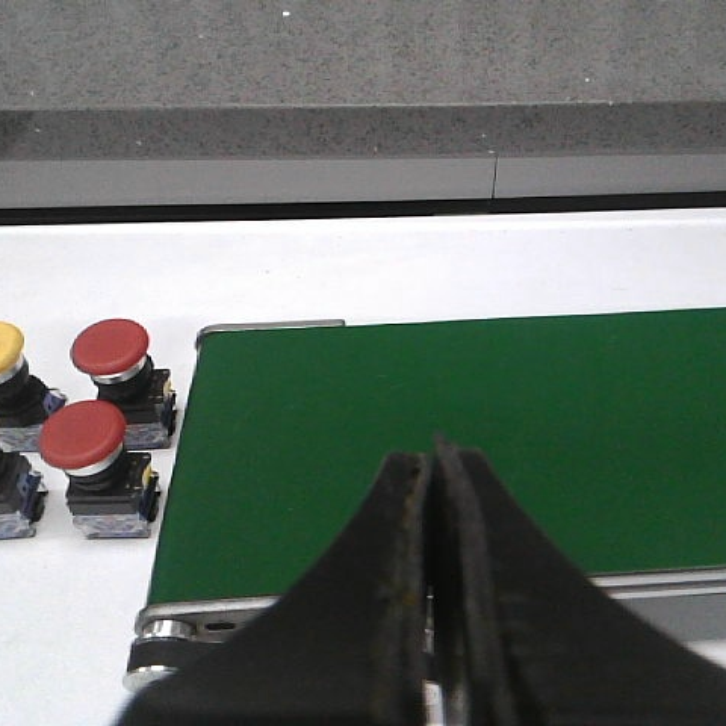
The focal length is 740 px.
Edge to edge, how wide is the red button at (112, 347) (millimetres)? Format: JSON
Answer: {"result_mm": 37}
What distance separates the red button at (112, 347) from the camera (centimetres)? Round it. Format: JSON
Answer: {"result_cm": 38}
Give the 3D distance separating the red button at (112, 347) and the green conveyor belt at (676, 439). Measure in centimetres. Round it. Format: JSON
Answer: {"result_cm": 28}
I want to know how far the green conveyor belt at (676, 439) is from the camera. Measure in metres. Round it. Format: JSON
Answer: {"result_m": 0.35}
